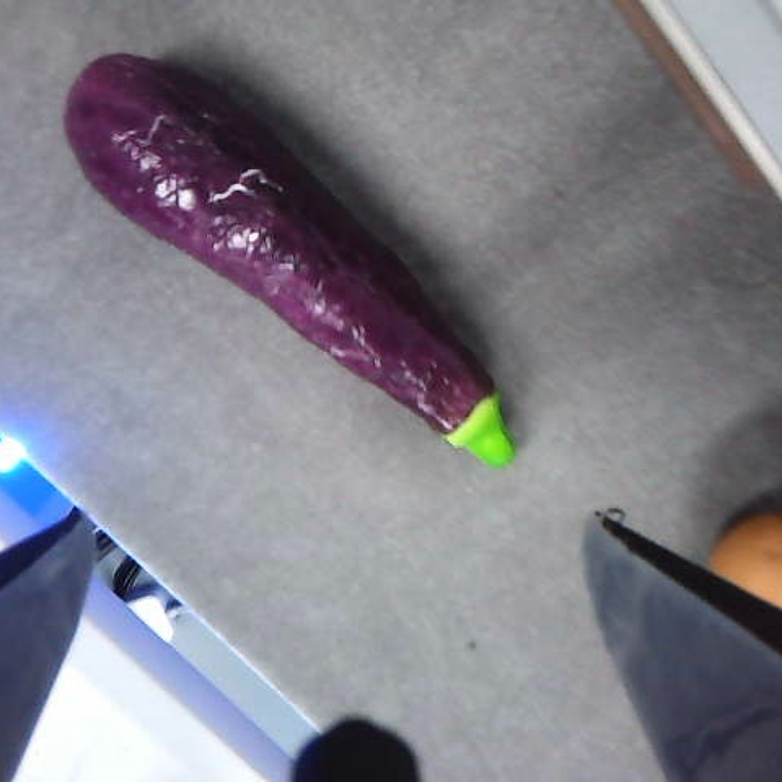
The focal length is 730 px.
**Question:** gap between jaw tips and the eggplant at (166,147)? Tell me briefly.
**Answer:** Distance is 11.4cm.

